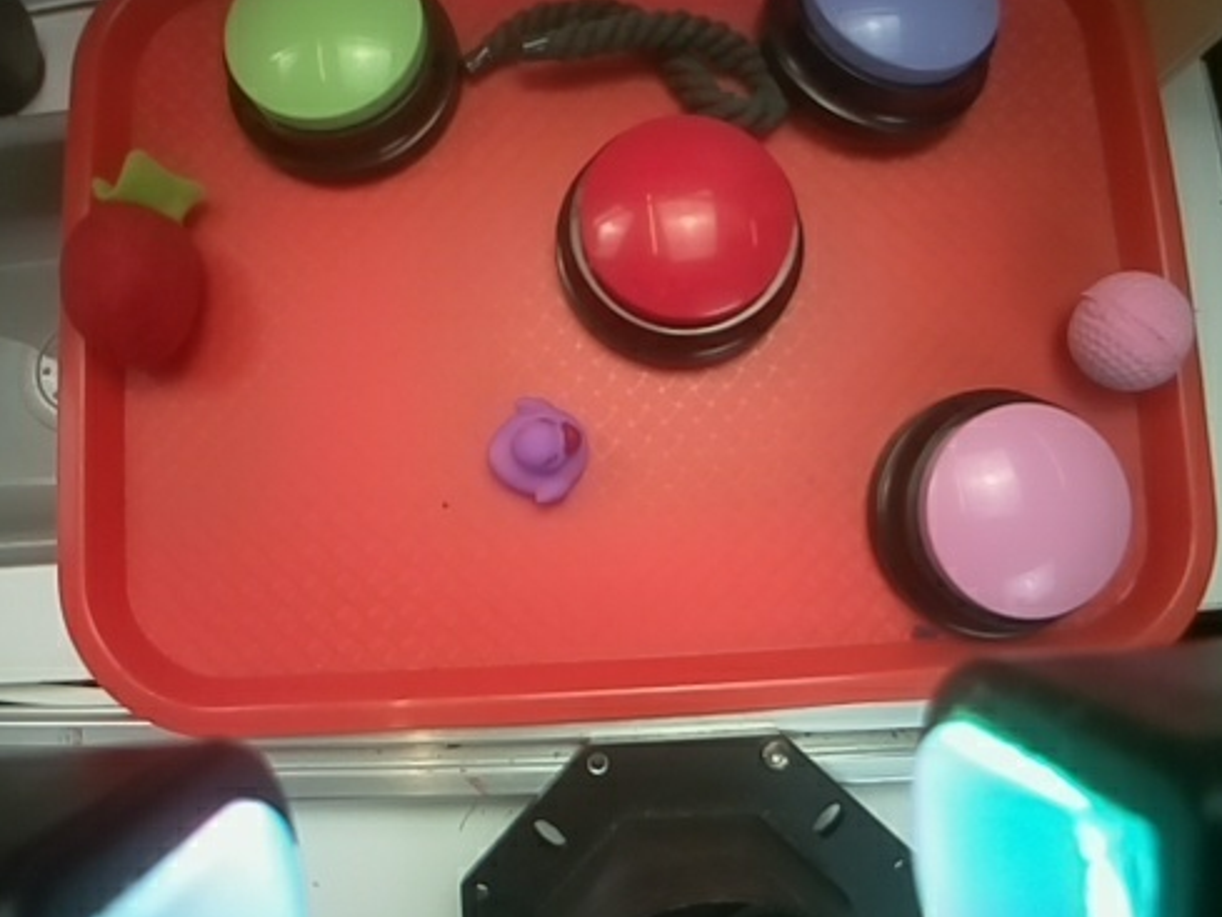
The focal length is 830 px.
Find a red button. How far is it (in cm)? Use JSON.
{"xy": [683, 223], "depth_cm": 26.0}
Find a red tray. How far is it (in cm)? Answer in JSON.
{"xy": [358, 615], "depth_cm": 28.4}
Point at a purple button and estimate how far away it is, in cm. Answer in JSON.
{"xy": [898, 3], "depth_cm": 26.4}
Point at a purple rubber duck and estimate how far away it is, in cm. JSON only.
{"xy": [538, 451], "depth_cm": 26.8}
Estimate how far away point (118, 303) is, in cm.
25.5
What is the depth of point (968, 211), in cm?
30.1
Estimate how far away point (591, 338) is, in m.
0.293
